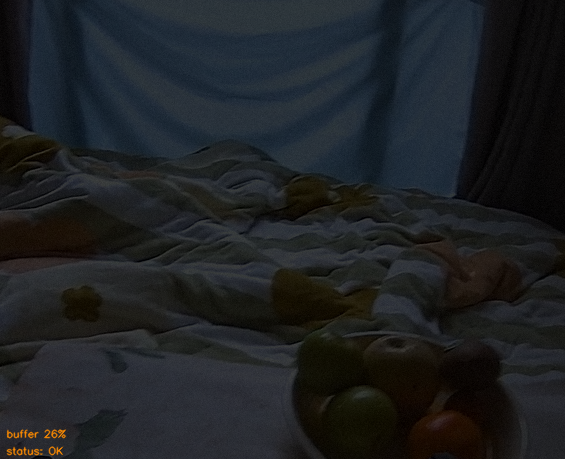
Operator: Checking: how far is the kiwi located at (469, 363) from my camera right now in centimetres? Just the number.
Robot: 40.3
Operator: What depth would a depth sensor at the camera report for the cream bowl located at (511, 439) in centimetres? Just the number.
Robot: 38.4
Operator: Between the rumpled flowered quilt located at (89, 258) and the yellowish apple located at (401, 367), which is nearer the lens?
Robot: yellowish apple
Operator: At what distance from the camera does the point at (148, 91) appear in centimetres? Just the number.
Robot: 154.7
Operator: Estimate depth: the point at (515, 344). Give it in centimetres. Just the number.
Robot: 86.4
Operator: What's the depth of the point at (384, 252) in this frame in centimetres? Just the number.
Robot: 104.3
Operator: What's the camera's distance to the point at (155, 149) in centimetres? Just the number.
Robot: 160.5
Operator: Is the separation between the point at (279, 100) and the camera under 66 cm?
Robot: No
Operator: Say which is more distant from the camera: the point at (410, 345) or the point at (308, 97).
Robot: point at (308, 97)
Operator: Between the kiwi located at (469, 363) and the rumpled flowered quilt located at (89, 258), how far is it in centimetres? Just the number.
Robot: 70.1
